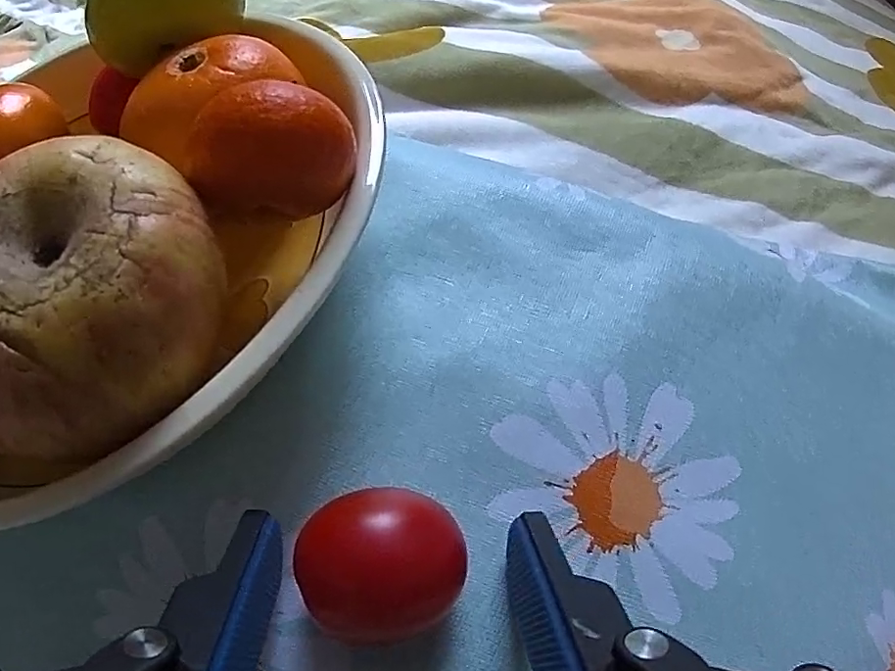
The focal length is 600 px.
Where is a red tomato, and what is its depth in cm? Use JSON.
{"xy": [379, 558], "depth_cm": 10.5}
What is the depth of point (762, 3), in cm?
55.4
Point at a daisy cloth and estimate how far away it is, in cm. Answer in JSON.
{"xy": [804, 457], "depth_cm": 12.7}
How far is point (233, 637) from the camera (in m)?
0.082
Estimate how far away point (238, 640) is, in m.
0.085
